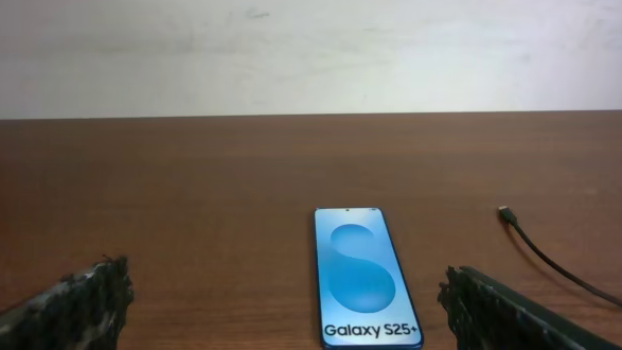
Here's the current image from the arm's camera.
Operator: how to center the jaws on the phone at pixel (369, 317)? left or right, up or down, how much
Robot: Right: 6.0 centimetres, down: 15.6 centimetres
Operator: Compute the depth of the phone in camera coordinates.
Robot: 26.8 centimetres
